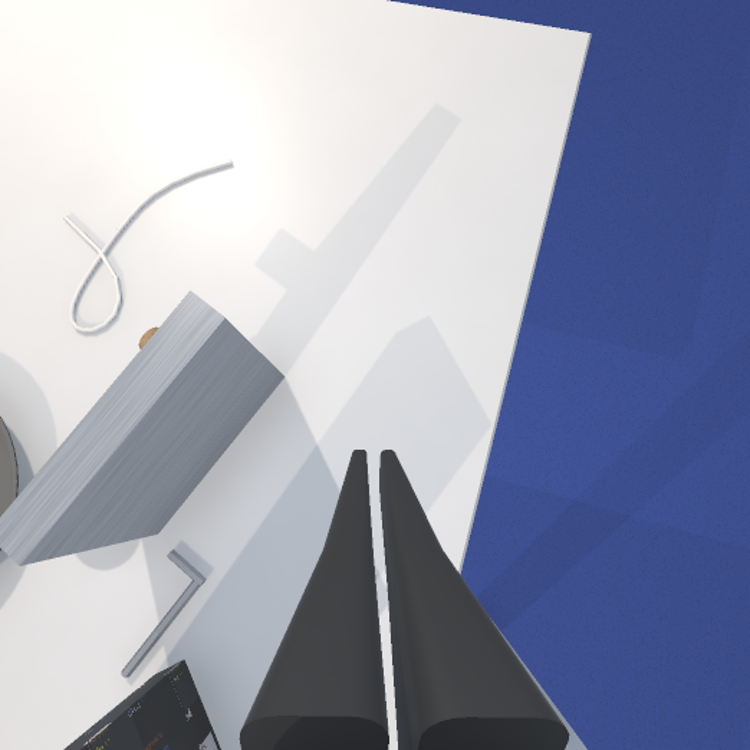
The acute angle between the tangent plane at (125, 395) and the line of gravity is 90 degrees.
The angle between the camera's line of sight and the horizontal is 78 degrees.
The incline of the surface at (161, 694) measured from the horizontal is 90 degrees.
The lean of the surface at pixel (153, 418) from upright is 1 degree.
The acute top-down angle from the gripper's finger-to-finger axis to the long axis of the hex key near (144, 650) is 53 degrees.
